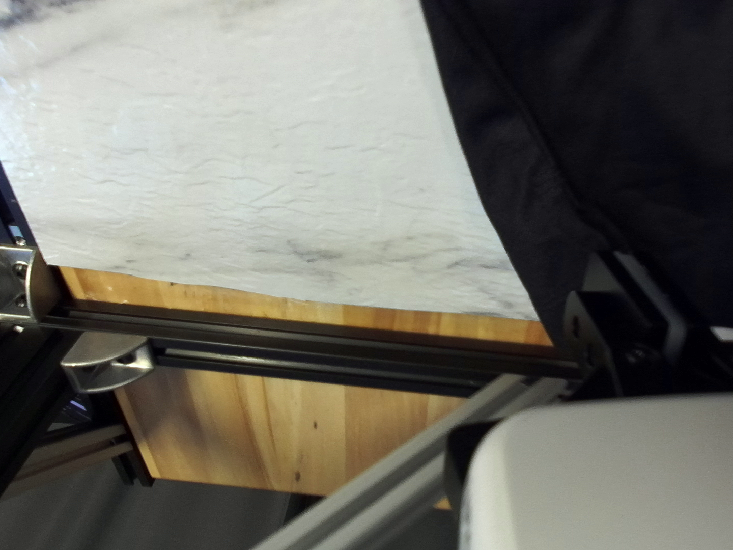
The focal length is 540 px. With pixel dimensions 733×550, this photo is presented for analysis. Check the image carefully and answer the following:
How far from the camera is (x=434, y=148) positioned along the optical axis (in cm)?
18.4

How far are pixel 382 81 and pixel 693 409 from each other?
5.25 inches

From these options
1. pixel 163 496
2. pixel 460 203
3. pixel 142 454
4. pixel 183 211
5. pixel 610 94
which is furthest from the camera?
pixel 163 496

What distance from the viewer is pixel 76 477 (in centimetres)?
72.2

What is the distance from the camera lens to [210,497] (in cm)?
70.9

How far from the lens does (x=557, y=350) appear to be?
24.3 centimetres

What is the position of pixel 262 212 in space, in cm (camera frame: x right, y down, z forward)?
(-4.0, -2.4, 21.1)

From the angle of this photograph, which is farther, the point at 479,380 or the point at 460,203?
the point at 479,380

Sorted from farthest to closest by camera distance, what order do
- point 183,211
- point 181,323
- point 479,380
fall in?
point 181,323 → point 479,380 → point 183,211

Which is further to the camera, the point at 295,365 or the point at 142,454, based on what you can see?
the point at 142,454

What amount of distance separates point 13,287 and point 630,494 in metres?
0.277

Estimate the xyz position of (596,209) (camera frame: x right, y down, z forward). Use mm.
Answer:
(83, -24, 188)

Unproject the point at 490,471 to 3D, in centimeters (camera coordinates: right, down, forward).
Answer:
(1.7, 2.7, 7.2)

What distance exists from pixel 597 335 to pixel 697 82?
9.4 centimetres

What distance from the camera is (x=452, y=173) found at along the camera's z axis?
0.189m

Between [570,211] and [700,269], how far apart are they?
0.198ft

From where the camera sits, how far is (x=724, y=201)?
181 mm

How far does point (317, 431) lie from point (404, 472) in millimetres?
125

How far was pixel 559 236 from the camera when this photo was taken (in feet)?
0.622

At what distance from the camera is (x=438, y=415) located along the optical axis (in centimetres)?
28.9

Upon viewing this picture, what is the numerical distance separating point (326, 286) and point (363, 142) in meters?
0.070

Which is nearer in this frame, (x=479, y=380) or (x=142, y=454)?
(x=479, y=380)

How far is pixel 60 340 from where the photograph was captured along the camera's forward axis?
248 mm
